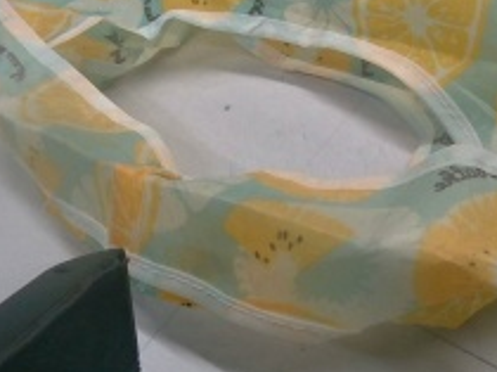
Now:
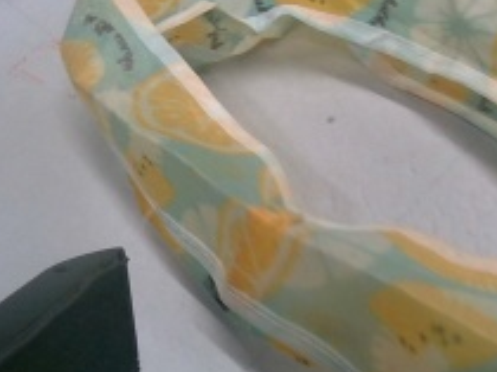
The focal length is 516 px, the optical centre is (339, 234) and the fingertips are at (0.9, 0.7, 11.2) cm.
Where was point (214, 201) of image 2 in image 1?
[88, 169]
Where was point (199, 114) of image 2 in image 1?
[86, 108]
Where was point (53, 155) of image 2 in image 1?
out of view
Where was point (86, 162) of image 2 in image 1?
[0, 180]
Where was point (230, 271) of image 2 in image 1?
[111, 231]
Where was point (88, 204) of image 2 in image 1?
[3, 217]
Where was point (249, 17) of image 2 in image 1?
[141, 28]
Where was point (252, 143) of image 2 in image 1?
[134, 124]
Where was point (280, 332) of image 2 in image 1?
[160, 279]
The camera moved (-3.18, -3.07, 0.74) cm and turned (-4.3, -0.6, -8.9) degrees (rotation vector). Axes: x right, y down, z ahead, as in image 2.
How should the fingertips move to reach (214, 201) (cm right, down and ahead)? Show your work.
In image 1: (88, 169)
Lens distortion: small
Without the rotation = (88, 169) rotated by (4.3, 0.6, 8.9) degrees = (107, 92)
Parallax in y = 92 - 201 = -109 px
Pixels from centre = 92 - 234 = -142 px
Depth = (focal length * move down - pixels from centre * move ahead) / parallax = (516 * (-3.07) - (-142) * 0.74) / (-109) = (-1584.12 - (-105.08)) / (-109) = -1479.04 / (-109) = 13.6 cm
Right of the camera = (x - centre x) * depth / focal length = (214 - 339) * 13.6 / 516 = -3.3 cm
Down from the camera = (y - centre y) * depth / focal length = (201 - 234) * 13.6 / 516 = -0.9 cm
From the fingertips = (right, down, depth) - fingertips = (-3.3, -0.9, 13.6) - (0.9, 0.7, 11.2) = (-4.2, -1.6, 2.4) cm
If I closed now, would that point be between the fingertips? no
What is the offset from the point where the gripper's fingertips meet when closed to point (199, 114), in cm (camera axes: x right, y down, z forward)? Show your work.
In image 1: (86, 108)
Lens distortion: small
Without the rotation = (86, 108) rotated by (4.3, 0.6, 8.9) degrees = (113, 29)
Parallax in x = 113 - 199 = -86 px
Pixels from centre = 113 - 339 = -226 px
Depth = (focal length * move right - pixels from centre * move ahead) / parallax = (516 * (-3.18) - (-226) * 0.74) / (-86) = (-1640.88 - (-167.24)) / (-86) = -1473.64 / (-86) = 17.1 cm
Right of the camera = (x - centre x) * depth / focal length = (199 - 339) * 17.1 / 516 = -4.6 cm
Down from the camera = (y - centre y) * depth / focal length = (114 - 234) * 17.1 / 516 = -4.0 cm
From the fingertips = (right, down, depth) - fingertips = (-4.6, -4.0, 17.1) - (0.9, 0.7, 11.2) = (-5.5, -4.7, 5.9) cm
If I closed now, would that point be between the fingertips? no
